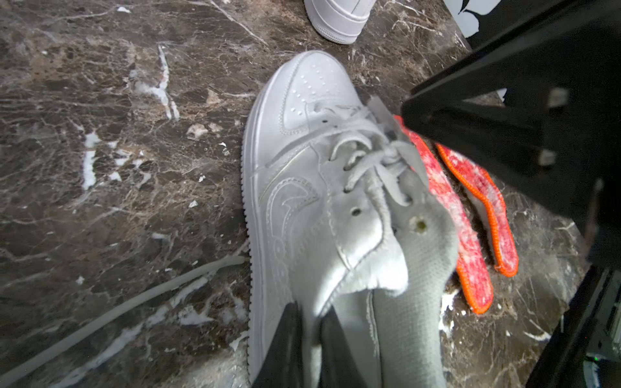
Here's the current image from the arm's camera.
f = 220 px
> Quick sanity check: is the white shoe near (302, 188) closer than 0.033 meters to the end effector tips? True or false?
false
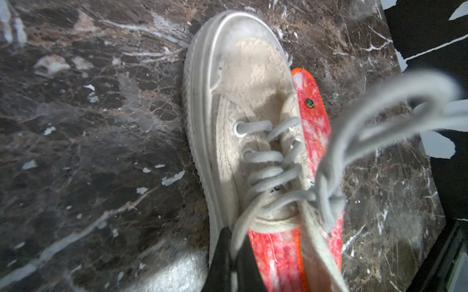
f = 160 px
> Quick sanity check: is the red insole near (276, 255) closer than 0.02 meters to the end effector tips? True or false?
false
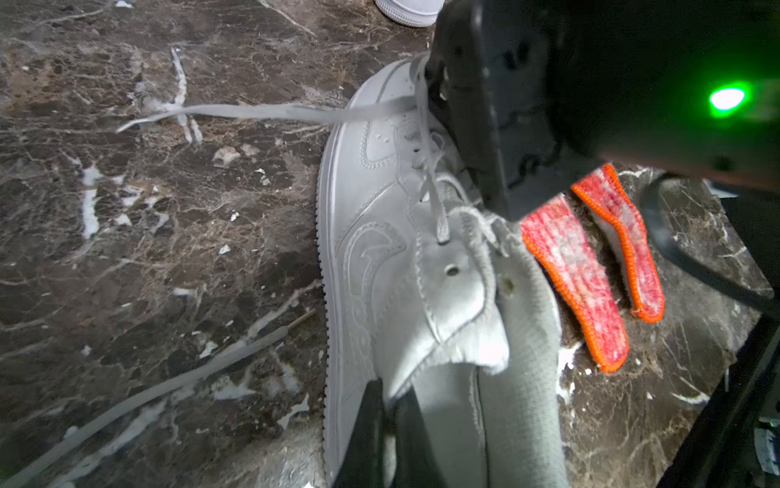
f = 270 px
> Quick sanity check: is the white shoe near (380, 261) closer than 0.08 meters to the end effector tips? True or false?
true
